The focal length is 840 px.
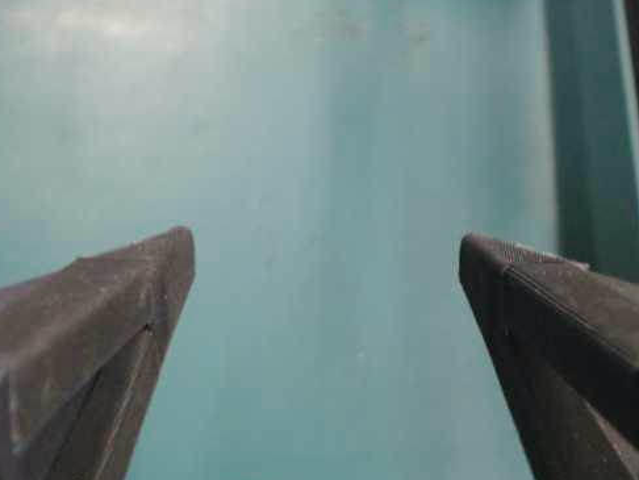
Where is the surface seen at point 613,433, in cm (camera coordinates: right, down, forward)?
(4.5, 3.0, 13.1)

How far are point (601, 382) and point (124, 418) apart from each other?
0.235 ft

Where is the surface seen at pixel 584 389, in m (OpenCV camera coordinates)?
(0.035, 0.020, 0.113)

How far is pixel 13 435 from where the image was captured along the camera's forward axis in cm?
8.9

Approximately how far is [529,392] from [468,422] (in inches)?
5.17

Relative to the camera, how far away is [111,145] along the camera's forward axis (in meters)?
0.31

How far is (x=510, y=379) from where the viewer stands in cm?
14.2

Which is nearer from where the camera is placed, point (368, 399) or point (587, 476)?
point (587, 476)

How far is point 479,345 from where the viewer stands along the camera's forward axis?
278 millimetres

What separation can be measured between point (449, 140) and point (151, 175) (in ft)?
0.37

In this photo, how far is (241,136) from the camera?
0.31 metres

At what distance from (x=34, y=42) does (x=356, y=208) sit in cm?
14.6

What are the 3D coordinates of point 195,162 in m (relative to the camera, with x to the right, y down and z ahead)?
(-0.046, -0.028, 0.306)

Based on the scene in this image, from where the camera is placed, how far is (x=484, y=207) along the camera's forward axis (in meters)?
0.31

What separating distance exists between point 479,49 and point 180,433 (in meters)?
0.20

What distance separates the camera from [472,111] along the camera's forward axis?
0.33 metres

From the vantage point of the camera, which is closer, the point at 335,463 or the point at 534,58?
the point at 335,463

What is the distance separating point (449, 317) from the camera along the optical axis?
28.2 centimetres

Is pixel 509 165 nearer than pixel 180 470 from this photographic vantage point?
No

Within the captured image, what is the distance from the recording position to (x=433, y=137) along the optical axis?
1.054ft

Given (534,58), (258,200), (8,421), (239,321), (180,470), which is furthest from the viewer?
(534,58)

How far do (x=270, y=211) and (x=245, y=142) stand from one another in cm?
3.2

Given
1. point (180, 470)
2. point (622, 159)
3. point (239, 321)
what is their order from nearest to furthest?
point (180, 470)
point (239, 321)
point (622, 159)
